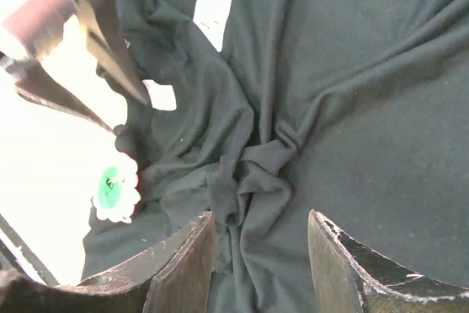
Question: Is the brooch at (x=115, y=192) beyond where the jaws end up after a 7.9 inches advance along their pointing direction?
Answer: no

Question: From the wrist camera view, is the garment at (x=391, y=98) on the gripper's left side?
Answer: no

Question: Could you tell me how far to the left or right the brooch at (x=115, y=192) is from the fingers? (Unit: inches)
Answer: Roughly 5.2 inches to the left for the brooch at (x=115, y=192).

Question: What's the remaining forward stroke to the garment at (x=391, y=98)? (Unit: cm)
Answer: 12.7 centimeters from the fingertips.

